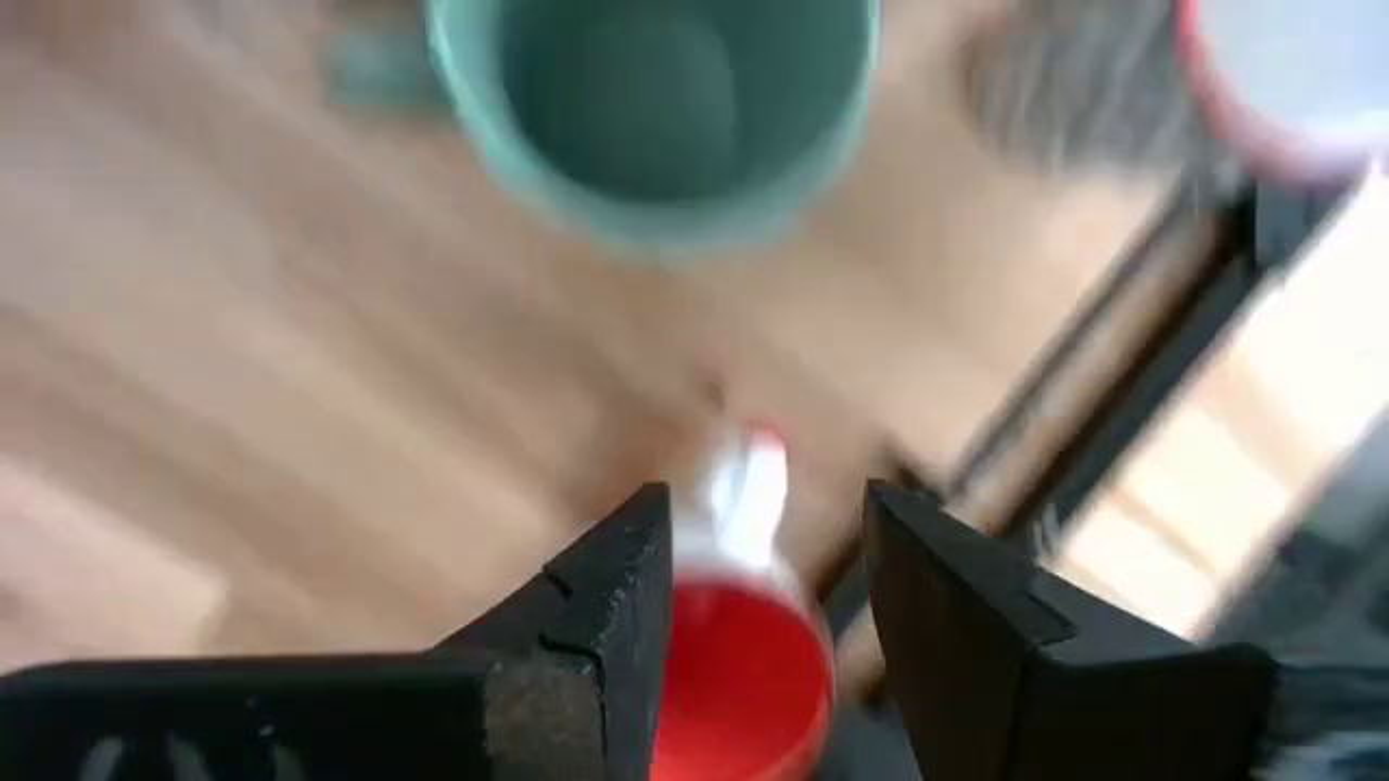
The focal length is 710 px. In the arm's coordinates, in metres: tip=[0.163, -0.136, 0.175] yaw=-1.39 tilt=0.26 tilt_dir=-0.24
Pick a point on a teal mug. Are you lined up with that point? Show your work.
Teal mug: pixel (658, 116)
Going straight down, the gripper lands at: (685, 383)
Gap right in the picture ~ -0.012 m
Gap up in the picture ~ 0.096 m
Picture right, in the arm's axes = (cos(yaw), sin(yaw)) = (cos(-1.39), sin(-1.39)) = (0.180, -0.984)
Picture up, in the arm's axes = (-sin(yaw), cos(yaw)) = (0.984, 0.180)
Move = gap right * picture right + gap up * picture up = -0.012 * (0.180, -0.984) + 0.096 * (0.984, 0.180) = (0.092, 0.029) m
Goal = tip + move = (0.163, -0.136) + (0.092, 0.029) = (0.255, -0.107) m
Distance to move = sqrt(0.092**2 + 0.029**2) = 0.096 m
Lined up (within 0.02 m)? 0.096 >= 0.02, so no
